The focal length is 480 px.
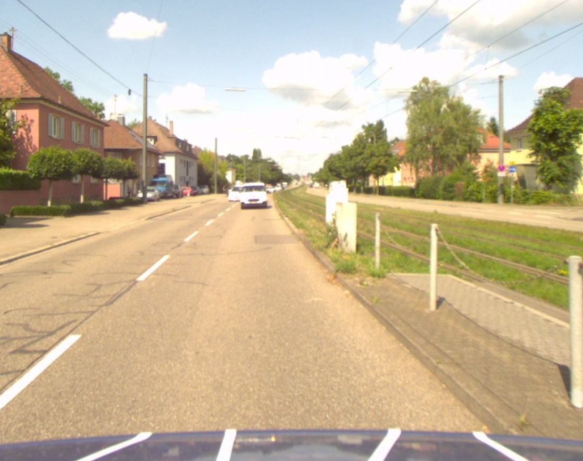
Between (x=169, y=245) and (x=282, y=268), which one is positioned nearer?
(x=282, y=268)

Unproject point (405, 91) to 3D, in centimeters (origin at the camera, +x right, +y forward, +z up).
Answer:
(903, 4071, 1162)

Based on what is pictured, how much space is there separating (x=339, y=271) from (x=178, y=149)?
6480 cm

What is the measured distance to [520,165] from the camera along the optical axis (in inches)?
1784

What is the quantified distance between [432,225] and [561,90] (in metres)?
25.3

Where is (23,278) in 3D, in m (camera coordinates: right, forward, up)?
(-5.21, 8.81, -0.92)

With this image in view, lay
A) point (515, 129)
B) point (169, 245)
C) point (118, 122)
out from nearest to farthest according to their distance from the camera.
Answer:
1. point (169, 245)
2. point (515, 129)
3. point (118, 122)

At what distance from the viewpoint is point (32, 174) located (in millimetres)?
22351

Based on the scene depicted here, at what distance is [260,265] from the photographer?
1040 cm

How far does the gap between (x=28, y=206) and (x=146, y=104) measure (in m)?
16.1

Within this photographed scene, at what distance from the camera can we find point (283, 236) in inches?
621

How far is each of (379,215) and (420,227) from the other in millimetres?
6890

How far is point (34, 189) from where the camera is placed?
26.1 m

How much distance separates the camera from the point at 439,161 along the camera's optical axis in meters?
68.8

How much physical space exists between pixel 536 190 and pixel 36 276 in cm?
4499

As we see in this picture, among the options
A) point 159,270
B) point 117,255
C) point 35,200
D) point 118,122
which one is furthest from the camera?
point 118,122

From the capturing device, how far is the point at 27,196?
25270 millimetres

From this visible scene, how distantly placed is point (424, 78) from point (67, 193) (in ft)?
152

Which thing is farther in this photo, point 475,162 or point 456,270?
point 475,162

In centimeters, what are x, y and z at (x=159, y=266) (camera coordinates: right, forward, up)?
(-285, 998, -75)

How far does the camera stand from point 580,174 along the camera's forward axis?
135 ft

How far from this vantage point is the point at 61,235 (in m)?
15.5

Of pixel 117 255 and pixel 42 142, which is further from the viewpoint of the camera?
pixel 42 142
